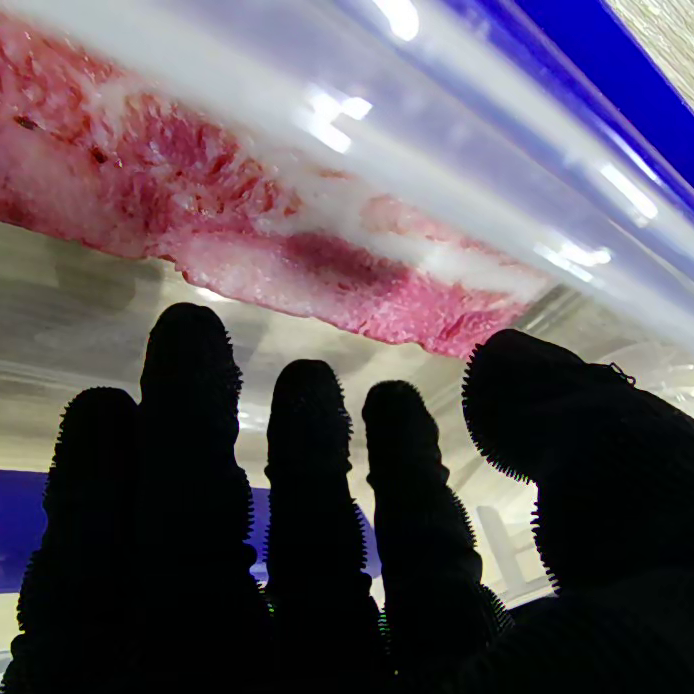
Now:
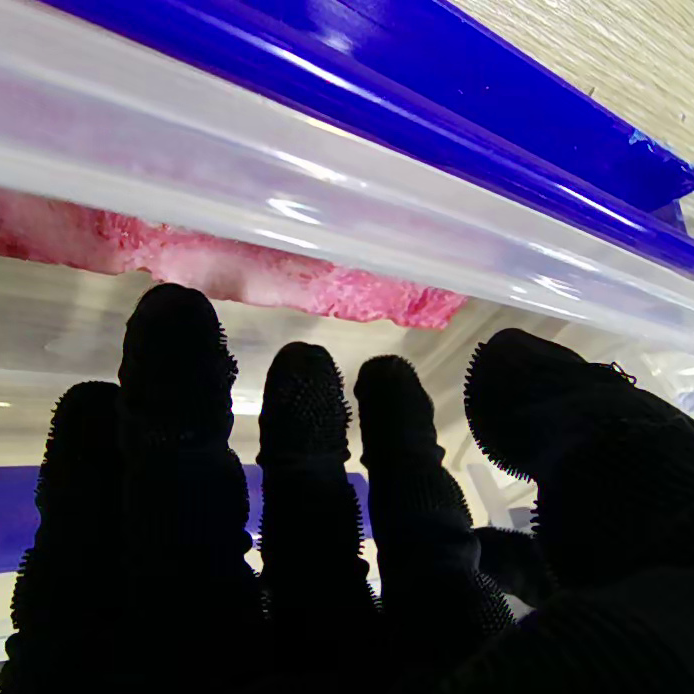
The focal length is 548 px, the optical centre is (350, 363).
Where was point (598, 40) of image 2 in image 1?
[691, 59]
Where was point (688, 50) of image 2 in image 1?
out of view
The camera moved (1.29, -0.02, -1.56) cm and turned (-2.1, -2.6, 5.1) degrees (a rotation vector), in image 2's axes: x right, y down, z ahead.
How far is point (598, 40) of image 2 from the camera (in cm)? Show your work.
Match in image 1: (691, 59)
Lens distortion: small
Without the rotation = (691, 59) rotated by (2.1, 2.6, -5.1) degrees = (704, -9)
Parallax in x = 704 − 598 = 106 px
Pixels from centre = 704 − 350 = 354 px
Depth = (focal length × move right − pixels from centre × move ahead) ÷ parallax = (548 × 1.29 − 354 × (-1.56)) ÷ 106 = (706.92 − (-552.24)) ÷ 106 = 1259.16 ÷ 106 = 11.9 cm
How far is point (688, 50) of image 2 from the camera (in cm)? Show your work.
Match in image 1: out of view, so can't triangulate
Depth by eye ≈ 12.6 cm
